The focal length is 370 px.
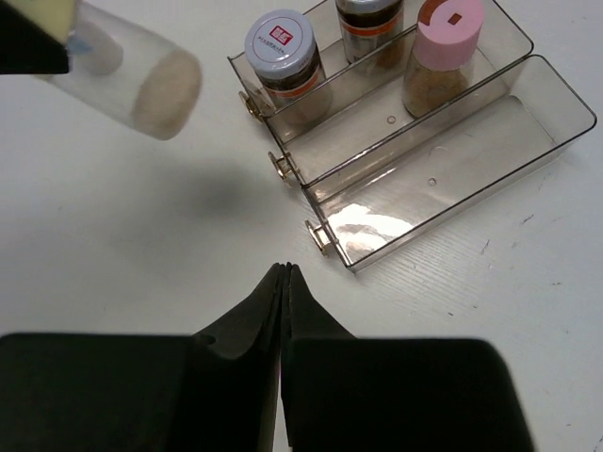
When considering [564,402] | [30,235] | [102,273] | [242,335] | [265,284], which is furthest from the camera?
[30,235]

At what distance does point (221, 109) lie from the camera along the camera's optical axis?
429mm

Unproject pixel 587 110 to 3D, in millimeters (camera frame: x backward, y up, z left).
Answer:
(-282, 94, -221)

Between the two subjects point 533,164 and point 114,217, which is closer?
point 533,164

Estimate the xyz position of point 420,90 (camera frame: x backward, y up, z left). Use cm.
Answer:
(-33.7, 12.9, -10.9)

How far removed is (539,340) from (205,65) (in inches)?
17.93

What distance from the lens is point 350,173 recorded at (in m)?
0.343

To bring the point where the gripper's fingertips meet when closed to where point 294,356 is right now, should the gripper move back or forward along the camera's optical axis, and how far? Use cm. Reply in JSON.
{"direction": "back", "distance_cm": 11.7}

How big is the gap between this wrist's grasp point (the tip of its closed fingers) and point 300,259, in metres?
0.224

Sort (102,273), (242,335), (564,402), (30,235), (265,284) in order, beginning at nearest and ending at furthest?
1. (242,335)
2. (265,284)
3. (564,402)
4. (102,273)
5. (30,235)

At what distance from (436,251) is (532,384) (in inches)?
5.29

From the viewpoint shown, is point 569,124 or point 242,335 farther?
point 569,124

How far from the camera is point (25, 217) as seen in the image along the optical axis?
18.32 inches

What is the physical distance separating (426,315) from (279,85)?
0.246 meters

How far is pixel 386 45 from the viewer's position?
0.332 metres

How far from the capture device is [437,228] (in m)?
0.349

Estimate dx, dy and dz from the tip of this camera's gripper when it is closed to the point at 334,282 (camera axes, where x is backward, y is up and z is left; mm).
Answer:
(-211, -34, -38)

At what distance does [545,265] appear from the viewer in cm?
32.2

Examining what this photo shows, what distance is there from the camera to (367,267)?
0.356 m

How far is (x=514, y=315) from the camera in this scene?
1.048 feet

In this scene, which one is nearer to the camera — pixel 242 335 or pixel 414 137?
pixel 242 335

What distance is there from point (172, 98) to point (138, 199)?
23.6cm

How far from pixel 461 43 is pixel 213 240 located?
0.950 ft

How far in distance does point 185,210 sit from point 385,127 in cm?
23.5

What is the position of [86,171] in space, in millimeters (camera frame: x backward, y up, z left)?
(-457, 75, 269)

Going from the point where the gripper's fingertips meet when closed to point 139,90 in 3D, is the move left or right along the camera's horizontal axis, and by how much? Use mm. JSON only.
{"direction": "left", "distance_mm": 88}

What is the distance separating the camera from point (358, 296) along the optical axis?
0.353 m
